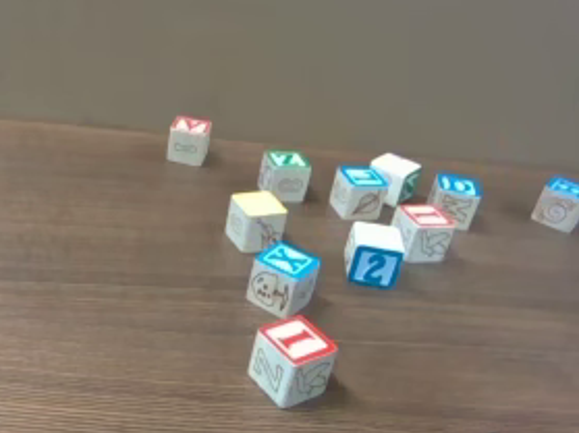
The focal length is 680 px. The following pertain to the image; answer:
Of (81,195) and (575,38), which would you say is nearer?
(81,195)

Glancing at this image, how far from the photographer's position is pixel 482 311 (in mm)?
460

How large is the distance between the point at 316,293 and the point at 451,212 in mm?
158

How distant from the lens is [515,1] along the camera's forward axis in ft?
2.019

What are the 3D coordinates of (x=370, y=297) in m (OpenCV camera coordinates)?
(0.049, 0.052, 0.446)

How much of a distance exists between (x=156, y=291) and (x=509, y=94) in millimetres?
404

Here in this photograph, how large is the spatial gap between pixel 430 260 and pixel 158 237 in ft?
0.624

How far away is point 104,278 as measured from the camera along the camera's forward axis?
0.401 m

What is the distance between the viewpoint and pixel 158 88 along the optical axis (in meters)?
0.593

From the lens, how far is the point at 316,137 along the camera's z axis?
0.646 m

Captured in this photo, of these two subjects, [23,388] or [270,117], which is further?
[270,117]

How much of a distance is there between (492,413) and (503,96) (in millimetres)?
360

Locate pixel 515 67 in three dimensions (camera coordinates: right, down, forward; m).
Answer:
(0.192, -0.130, 0.646)

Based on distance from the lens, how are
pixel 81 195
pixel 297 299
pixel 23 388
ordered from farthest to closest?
pixel 81 195 > pixel 297 299 > pixel 23 388

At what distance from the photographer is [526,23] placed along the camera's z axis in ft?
2.060

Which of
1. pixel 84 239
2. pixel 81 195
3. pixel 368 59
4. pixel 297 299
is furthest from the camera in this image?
pixel 368 59

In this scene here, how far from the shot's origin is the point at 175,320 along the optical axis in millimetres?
383

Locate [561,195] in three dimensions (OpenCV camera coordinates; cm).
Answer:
(20.5, -1.5, 57.8)

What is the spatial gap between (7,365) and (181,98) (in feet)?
1.114

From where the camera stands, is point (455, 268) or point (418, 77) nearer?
point (455, 268)

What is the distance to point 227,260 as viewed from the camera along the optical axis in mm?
449

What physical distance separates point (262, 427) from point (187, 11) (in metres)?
0.371

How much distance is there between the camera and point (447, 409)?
1.221 feet
